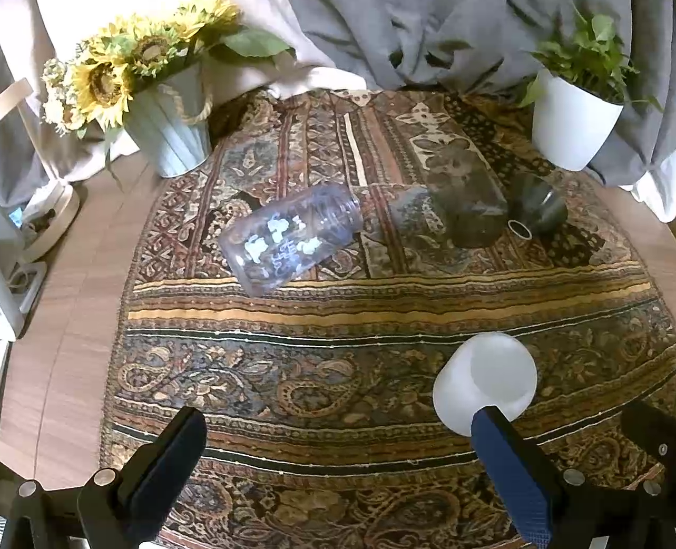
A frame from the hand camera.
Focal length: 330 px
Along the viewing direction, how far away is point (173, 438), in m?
about 0.08 meters
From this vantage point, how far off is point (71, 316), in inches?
about 12 inches
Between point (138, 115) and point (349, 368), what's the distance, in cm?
about 40 centimeters
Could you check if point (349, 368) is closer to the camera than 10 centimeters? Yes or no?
no
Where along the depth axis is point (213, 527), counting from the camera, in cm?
about 18 centimeters
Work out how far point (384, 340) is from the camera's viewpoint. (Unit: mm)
about 264 millimeters
